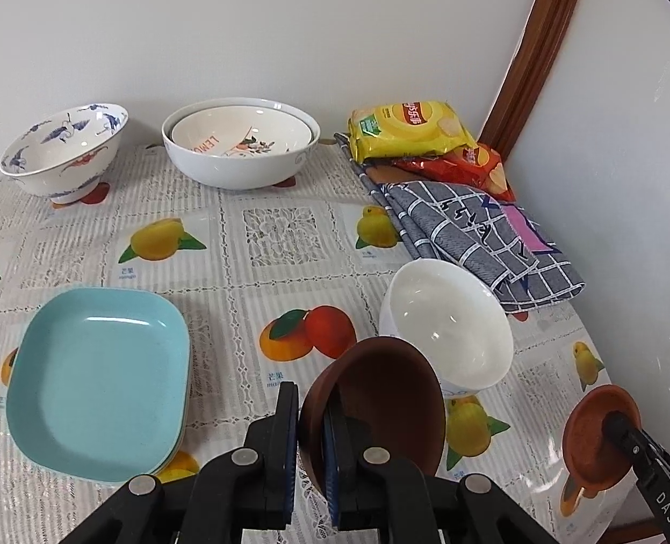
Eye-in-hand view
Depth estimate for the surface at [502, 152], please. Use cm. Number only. 62.7
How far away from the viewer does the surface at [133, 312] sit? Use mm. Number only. 219
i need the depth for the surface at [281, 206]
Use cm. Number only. 36.7
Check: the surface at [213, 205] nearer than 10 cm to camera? nope
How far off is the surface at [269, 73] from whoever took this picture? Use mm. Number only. 429
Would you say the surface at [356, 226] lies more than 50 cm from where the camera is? nope
